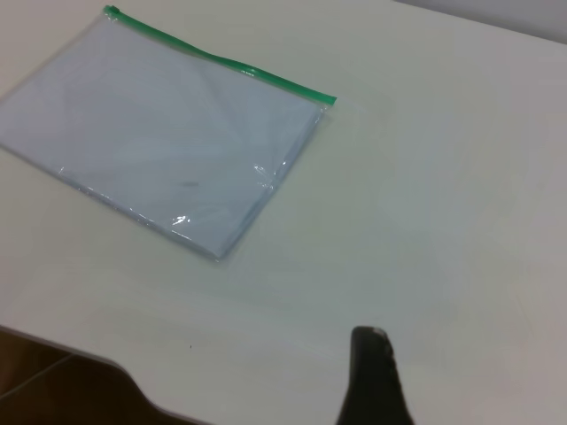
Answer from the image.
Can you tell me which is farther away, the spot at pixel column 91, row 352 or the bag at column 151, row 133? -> The bag at column 151, row 133.
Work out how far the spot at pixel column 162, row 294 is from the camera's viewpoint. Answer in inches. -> 19.1 inches.
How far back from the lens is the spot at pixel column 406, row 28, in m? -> 0.689 meters.
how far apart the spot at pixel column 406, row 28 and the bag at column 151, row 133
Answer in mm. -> 352 millimeters.
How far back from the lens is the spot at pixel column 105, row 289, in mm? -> 485 millimeters.
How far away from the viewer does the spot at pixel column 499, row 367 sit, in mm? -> 470 millimeters.
